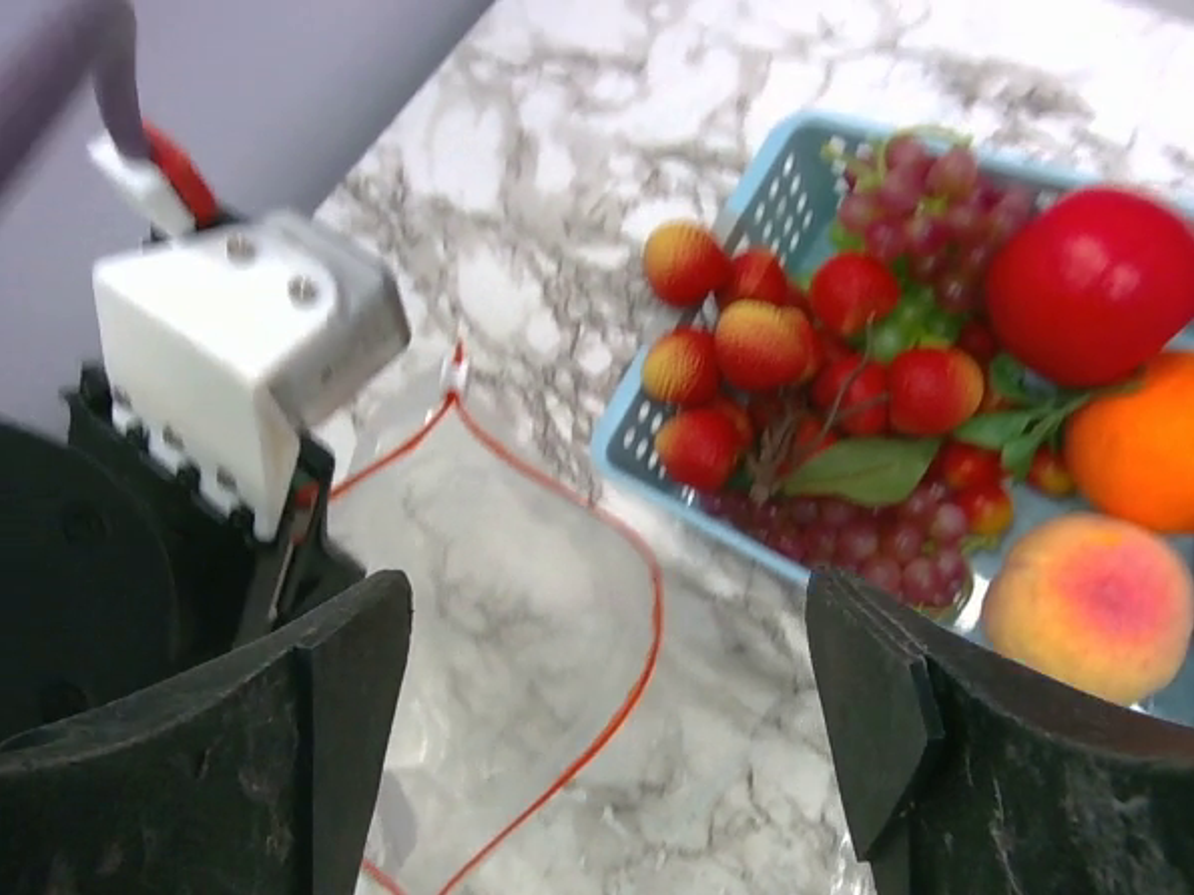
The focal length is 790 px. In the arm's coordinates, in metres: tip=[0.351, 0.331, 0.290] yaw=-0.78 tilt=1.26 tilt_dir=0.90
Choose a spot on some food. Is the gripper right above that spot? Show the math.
Food: pixel (1168, 452)
Going straight down, the gripper lands at: (807, 700)
Gap right in the picture ≈ 0.157 m
Gap up in the picture ≈ 0.080 m
Picture right, in the arm's axes = (cos(yaw), sin(yaw)) = (cos(-0.78), sin(-0.78)) = (0.711, -0.703)
Picture up, in the arm's axes = (-sin(yaw), cos(yaw)) = (0.703, 0.711)
Move = gap right × picture right + gap up × picture up = 0.157 × (0.711, -0.703) + 0.080 × (0.703, 0.711) = (0.168, -0.053) m
Goal = tip + move = (0.351, 0.331) + (0.168, -0.053) = (0.519, 0.278) m
Distance to move = √(0.168² + (-0.053)²) = 0.176 m
Lined up (within 0.02 m)? 0.176 ≥ 0.02, so no
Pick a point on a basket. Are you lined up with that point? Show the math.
Basket: pixel (781, 209)
Going straight down, the gripper lands at: (807, 700)
Gap right in the picture ≈ 0.016 m (as if seen from straight overhead; perspective puts the point's pixel left of the landing spot)
Gap up in the picture ≈ 0.245 m
Picture right, in the arm's axes = (cos(yaw), sin(yaw)) = (cos(-0.78), sin(-0.78)) = (0.711, -0.703)
Picture up, in the arm's axes = (-sin(yaw), cos(yaw)) = (0.703, 0.711)
Move = gap right × picture right + gap up × picture up = 0.016 × (0.711, -0.703) + 0.245 × (0.703, 0.711) = (0.184, 0.163) m
Goal = tip + move = (0.351, 0.331) + (0.184, 0.163) = (0.535, 0.494) m
Distance to move = √(0.184² + 0.163²) = 0.246 m
Lined up (within 0.02 m)? 0.246 ≥ 0.02, so no
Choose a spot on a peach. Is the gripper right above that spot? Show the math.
Peach: pixel (1092, 601)
Going straight down, the gripper lands at: (807, 700)
Gap right in the picture ≈ 0.120 m
Gap up in the picture ≈ 0.025 m
Picture right, in the arm's axes = (cos(yaw), sin(yaw)) = (cos(-0.78), sin(-0.78)) = (0.711, -0.703)
Picture up, in the arm's axes = (-sin(yaw), cos(yaw)) = (0.703, 0.711)
Move = gap right × picture right + gap up × picture up = 0.120 × (0.711, -0.703) + 0.025 × (0.703, 0.711) = (0.103, -0.067) m
Goal = tip + move = (0.351, 0.331) + (0.103, -0.067) = (0.454, 0.264) m
Distance to move = √(0.103² + (-0.067)²) = 0.123 m
Lined up (within 0.02 m)? 0.123 ≥ 0.02, so no
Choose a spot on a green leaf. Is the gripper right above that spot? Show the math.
Green leaf: pixel (861, 470)
Going straight down, the gripper lands at: (807, 700)
Gap right in the picture ≈ 0.041 m
Gap up in the picture ≈ 0.095 m
Picture right, in the arm's axes = (cos(yaw), sin(yaw)) = (cos(-0.78), sin(-0.78)) = (0.711, -0.703)
Picture up, in the arm's axes = (-sin(yaw), cos(yaw)) = (0.703, 0.711)
Move = gap right × picture right + gap up × picture up = 0.041 × (0.711, -0.703) + 0.095 × (0.703, 0.711) = (0.096, 0.039) m
Goal = tip + move = (0.351, 0.331) + (0.096, 0.039) = (0.447, 0.370) m
Distance to move = √(0.096² + 0.039²) = 0.104 m
Lined up (within 0.02 m)? 0.104 ≥ 0.02, so no
